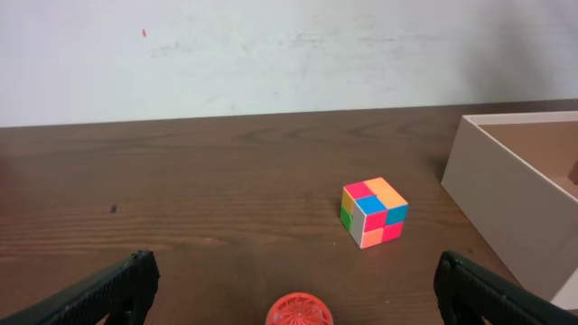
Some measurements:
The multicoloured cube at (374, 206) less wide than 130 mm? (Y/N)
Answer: Y
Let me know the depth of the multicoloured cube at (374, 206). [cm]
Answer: It's about 29.3 cm away.
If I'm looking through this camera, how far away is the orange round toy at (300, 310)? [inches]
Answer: The camera is 9.0 in from the orange round toy at (300, 310).
